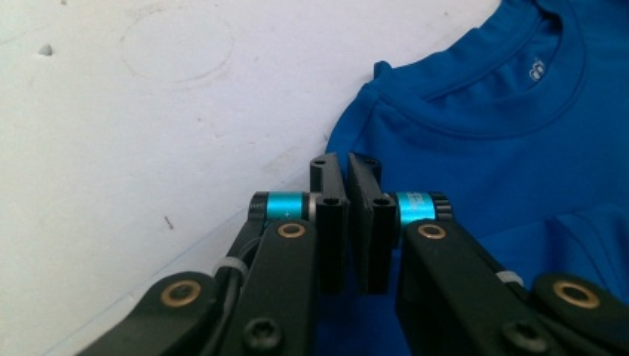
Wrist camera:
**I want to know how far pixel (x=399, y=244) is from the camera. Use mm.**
83mm, roughly.

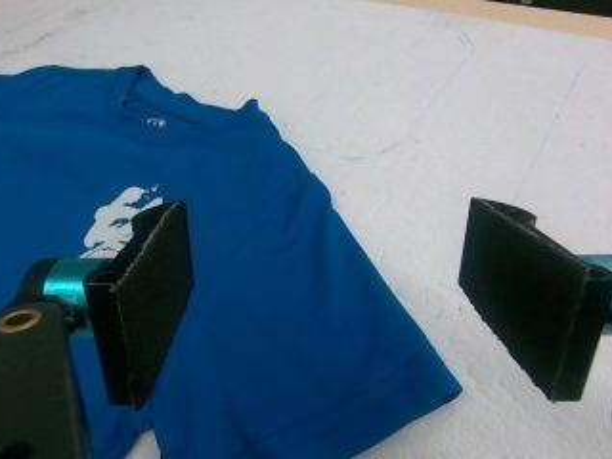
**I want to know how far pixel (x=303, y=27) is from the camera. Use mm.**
371mm, roughly.

